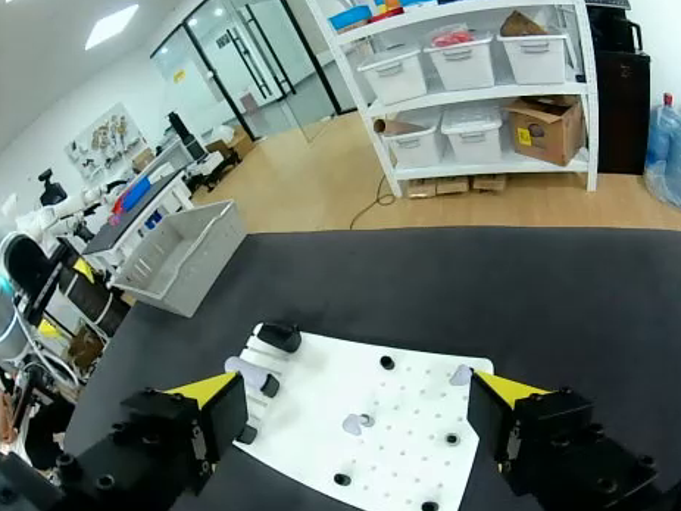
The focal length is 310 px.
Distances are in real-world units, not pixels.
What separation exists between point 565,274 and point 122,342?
0.826 metres

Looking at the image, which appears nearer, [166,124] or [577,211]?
[577,211]

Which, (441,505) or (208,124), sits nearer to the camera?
(441,505)

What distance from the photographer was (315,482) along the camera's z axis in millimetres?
228

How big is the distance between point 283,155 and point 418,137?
2.121 meters

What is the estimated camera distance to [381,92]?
4.394ft

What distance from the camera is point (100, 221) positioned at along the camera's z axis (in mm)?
2308

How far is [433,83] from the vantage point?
1.323m

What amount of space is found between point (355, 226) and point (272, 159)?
1.959 metres

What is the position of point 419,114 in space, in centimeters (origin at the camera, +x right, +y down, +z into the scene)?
(43.7, -81.3, 160.8)

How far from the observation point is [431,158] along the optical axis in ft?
5.148

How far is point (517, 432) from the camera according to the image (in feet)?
0.204

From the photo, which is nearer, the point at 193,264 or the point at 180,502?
the point at 180,502

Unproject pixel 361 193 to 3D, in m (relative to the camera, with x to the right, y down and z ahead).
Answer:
(0.133, -0.410, 2.036)

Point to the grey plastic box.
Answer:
[187, 252]

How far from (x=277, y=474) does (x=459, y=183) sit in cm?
165.5

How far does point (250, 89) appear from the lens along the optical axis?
3.737m

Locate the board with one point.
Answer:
(400,463)

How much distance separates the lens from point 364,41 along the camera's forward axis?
5.221ft
